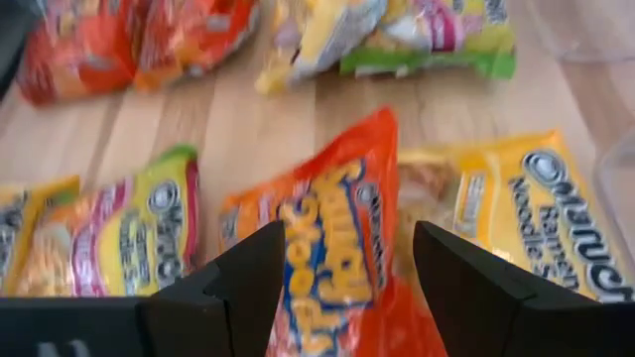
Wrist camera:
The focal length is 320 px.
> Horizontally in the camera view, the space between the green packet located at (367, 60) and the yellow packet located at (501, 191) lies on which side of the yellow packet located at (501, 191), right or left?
Left
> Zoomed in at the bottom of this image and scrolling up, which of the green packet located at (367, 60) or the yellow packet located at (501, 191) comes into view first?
The yellow packet
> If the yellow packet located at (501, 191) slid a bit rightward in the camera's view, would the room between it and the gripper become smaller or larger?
Larger
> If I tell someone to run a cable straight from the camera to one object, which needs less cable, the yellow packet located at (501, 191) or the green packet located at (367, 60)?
The yellow packet
